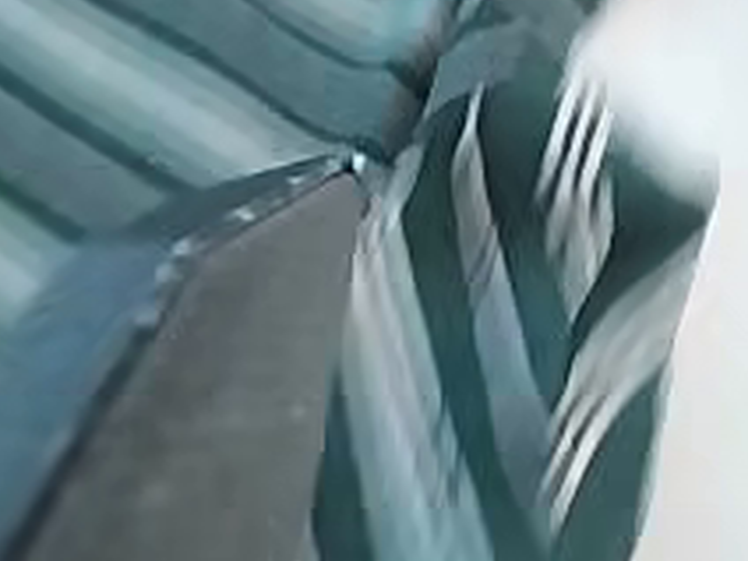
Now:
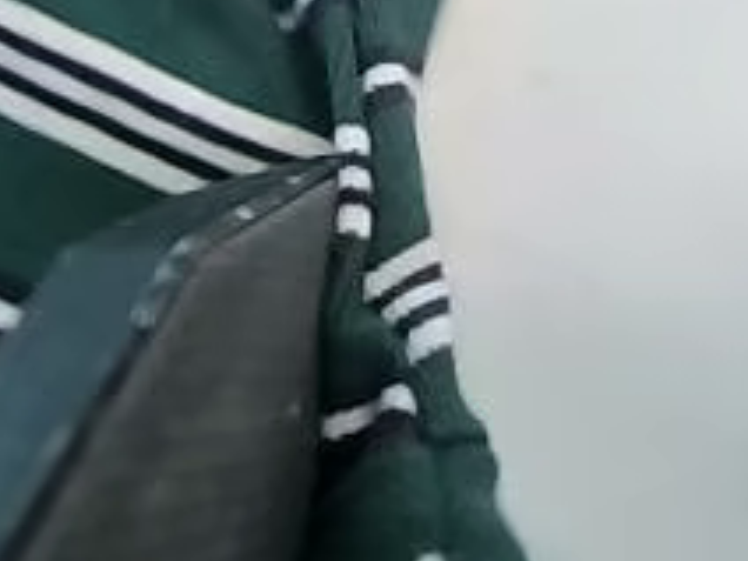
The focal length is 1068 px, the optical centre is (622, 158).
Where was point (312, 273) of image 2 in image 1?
on the gripper
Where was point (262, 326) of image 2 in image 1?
on the gripper
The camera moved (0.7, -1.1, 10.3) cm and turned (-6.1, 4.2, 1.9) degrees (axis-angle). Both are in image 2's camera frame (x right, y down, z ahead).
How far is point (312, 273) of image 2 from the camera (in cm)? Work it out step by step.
In image 1: it moves with the camera, so can't triangulate
Depth ~ 8.3 cm
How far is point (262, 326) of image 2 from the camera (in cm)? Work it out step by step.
In image 1: it moves with the camera, so can't triangulate
Depth ~ 7.6 cm
